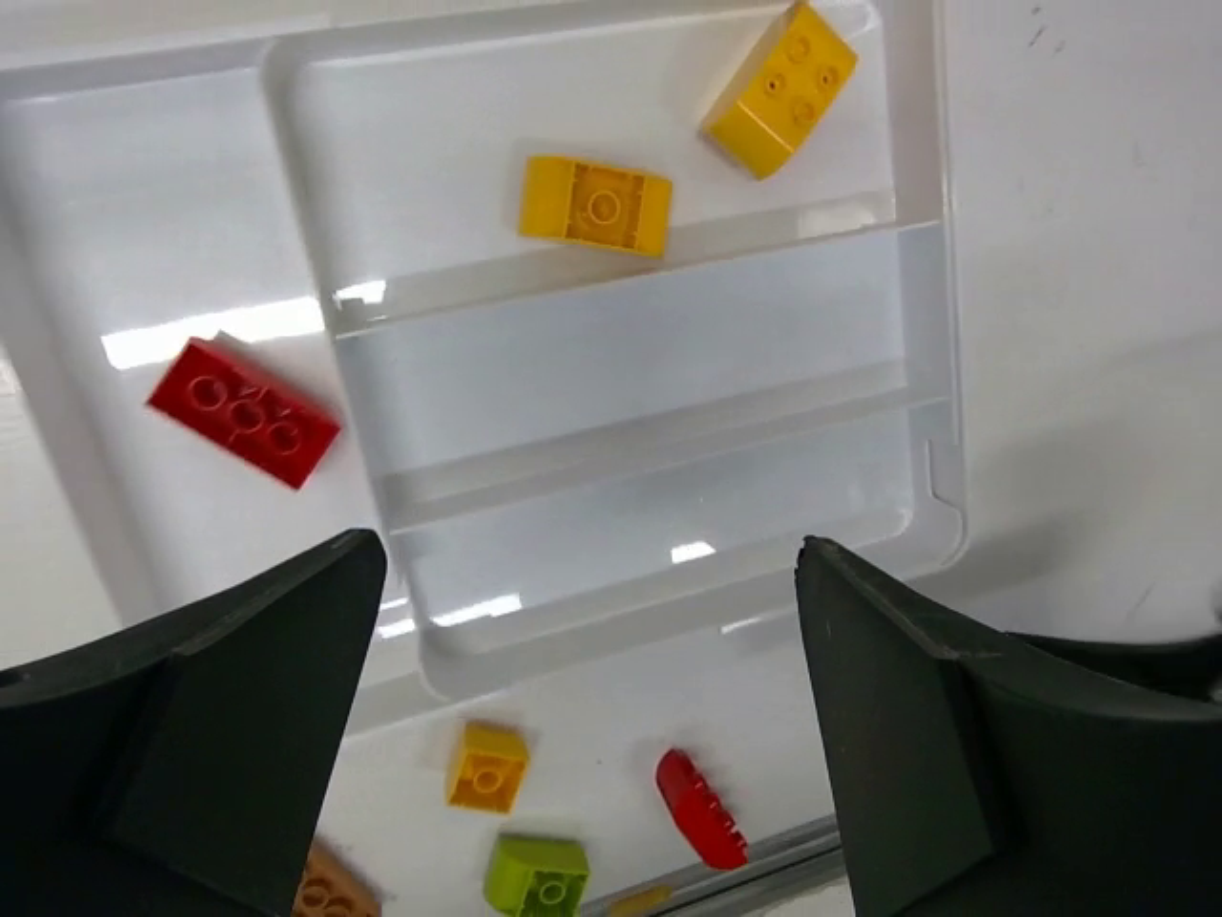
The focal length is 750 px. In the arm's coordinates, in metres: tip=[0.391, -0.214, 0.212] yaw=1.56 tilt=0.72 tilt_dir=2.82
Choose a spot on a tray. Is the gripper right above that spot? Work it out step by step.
Tray: at (592, 449)
Going straight down, the gripper lands at: (485, 418)
Error right in the picture ≈ 0.048 m
Error up in the picture ≈ -0.016 m
Picture right, in the arm's axes = (cos(yaw), sin(yaw)) = (cos(1.56), sin(1.56)) = (0.011, 1.000)
Picture up, in the arm's axes = (-sin(yaw), cos(yaw)) = (-1.000, 0.011)
Move = error right × picture right + error up × picture up = 0.048 × (0.011, 1.000) + (-0.016) × (-1.000, 0.011) = (0.017, 0.048) m
Goal = tip + move = (0.391, -0.214) + (0.017, 0.048) = (0.408, -0.166) m
Distance to move = √(0.017² + 0.048²) = 0.051 m
Lined up (within 0.02 m)? 0.051 ≥ 0.02, so no
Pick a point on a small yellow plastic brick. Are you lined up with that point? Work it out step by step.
Small yellow plastic brick: at (579, 201)
Going straight down, the gripper lands at: (485, 418)
Error right in the picture ≈ 0.037 m
Error up in the picture ≈ 0.089 m
Picture right, in the arm's axes = (cos(yaw), sin(yaw)) = (cos(1.56), sin(1.56)) = (0.011, 1.000)
Picture up, in the arm's axes = (-sin(yaw), cos(yaw)) = (-1.000, 0.011)
Move = error right × picture right + error up × picture up = 0.037 × (0.011, 1.000) + 0.089 × (-1.000, 0.011) = (-0.089, 0.038) m
Goal = tip + move = (0.391, -0.214) + (-0.089, 0.038) = (0.302, -0.176) m
Distance to move = √((-0.089)² + 0.038²) = 0.097 m
Lined up (within 0.02 m)? 0.097 ≥ 0.02, so no
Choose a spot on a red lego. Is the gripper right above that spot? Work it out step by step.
Red lego: at (214, 392)
Going straight down, the gripper lands at: (485, 418)
Error right in the picture ≈ -0.105 m
Error up in the picture ≈ 0.016 m
Picture right, in the arm's axes = (cos(yaw), sin(yaw)) = (cos(1.56), sin(1.56)) = (0.011, 1.000)
Picture up, in the arm's axes = (-sin(yaw), cos(yaw)) = (-1.000, 0.011)
Move = error right × picture right + error up × picture up = -0.105 × (0.011, 1.000) + 0.016 × (-1.000, 0.011) = (-0.017, -0.105) m
Goal = tip + move = (0.391, -0.214) + (-0.017, -0.105) = (0.374, -0.319) m
Distance to move = √((-0.017)² + (-0.105)²) = 0.106 m
Lined up (within 0.02 m)? 0.106 ≥ 0.02, so no
